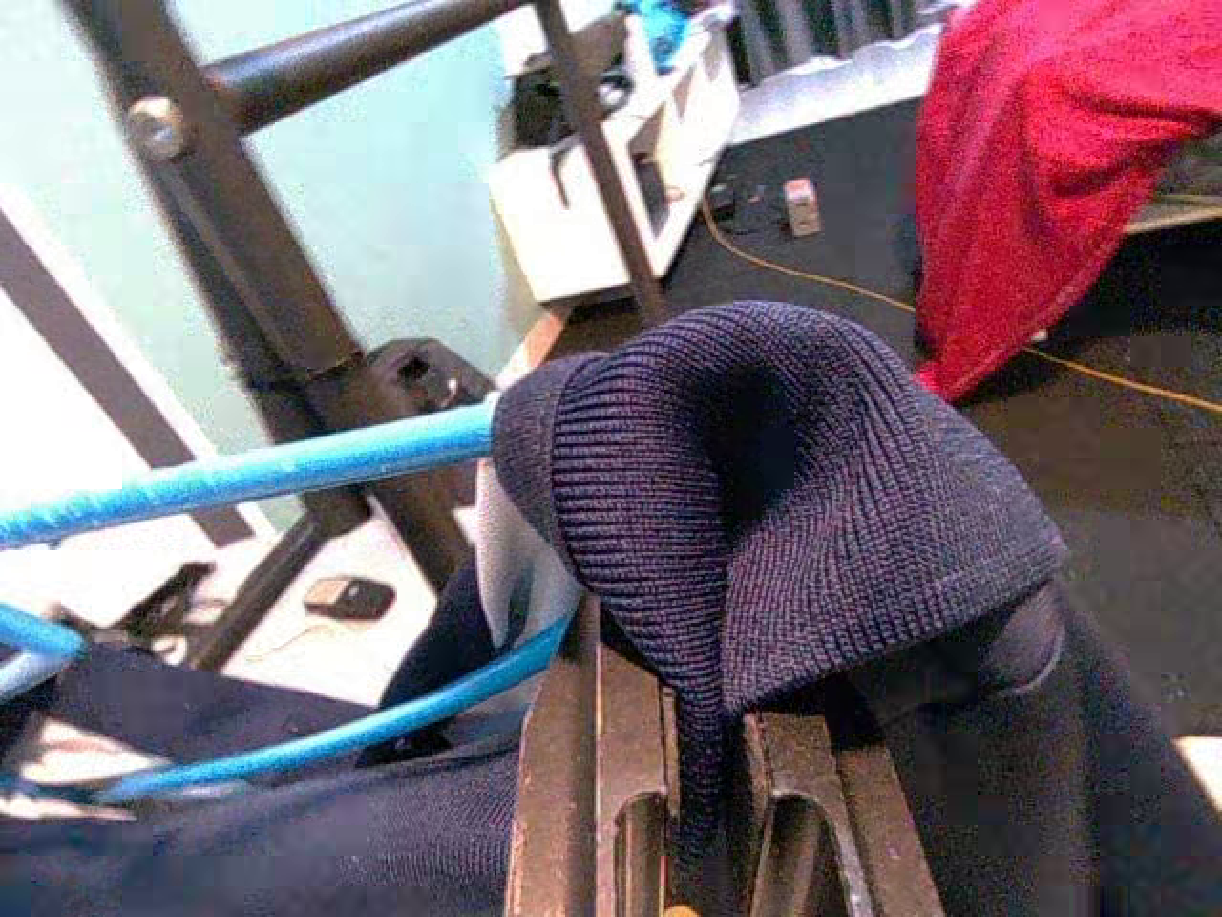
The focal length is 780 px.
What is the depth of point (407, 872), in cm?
10.3
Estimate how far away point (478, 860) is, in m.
0.096
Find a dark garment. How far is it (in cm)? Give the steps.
Position in the image: (783, 516)
Edge pixels: (681, 713), (1061, 544)
Size in pixels = sqrt((1061 - 681)**2 + (713 - 544)**2) = 416 px
Actual size ~ 3.9 cm
Depth = focal length * actual size / size in pixels = 780 * 3.9 / 416 = 7.3 cm
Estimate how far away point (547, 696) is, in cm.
7.3
